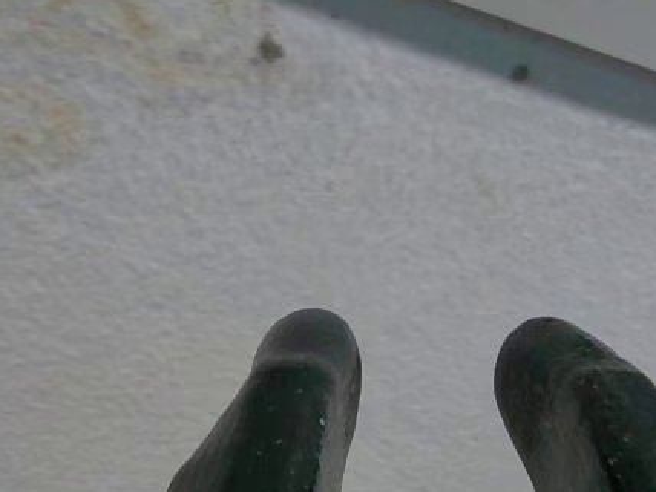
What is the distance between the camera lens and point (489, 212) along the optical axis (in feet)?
0.467

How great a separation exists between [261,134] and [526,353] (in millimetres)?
65

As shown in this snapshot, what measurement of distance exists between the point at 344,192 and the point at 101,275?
54 mm

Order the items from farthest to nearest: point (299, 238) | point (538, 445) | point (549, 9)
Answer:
point (299, 238) → point (549, 9) → point (538, 445)

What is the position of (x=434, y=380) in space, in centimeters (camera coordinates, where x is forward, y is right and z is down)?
(17.2, 3.0, 3.8)

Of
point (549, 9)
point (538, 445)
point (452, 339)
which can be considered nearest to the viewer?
point (538, 445)

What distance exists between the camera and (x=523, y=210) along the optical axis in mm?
143

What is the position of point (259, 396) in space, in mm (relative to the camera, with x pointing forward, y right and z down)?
(73, -8, 17)

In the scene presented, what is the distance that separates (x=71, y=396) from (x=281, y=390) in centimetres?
9.9

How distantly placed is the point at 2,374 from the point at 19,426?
0.018 meters

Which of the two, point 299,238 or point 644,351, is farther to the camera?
point 644,351

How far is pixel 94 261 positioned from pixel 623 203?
0.395ft

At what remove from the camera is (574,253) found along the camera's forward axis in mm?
153

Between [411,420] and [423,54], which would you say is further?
[411,420]

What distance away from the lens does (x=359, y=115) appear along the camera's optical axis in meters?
0.125

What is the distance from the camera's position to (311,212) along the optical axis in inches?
5.33

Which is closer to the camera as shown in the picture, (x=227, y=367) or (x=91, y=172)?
(x=91, y=172)

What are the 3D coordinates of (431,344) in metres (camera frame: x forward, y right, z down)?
(0.164, 0.028, 0.026)

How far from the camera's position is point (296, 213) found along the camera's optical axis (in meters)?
0.135

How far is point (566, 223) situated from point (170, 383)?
0.105 metres

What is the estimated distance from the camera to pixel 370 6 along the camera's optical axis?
0.368 feet

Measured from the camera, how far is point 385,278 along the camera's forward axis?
0.488 ft

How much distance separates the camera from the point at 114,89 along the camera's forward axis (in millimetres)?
116
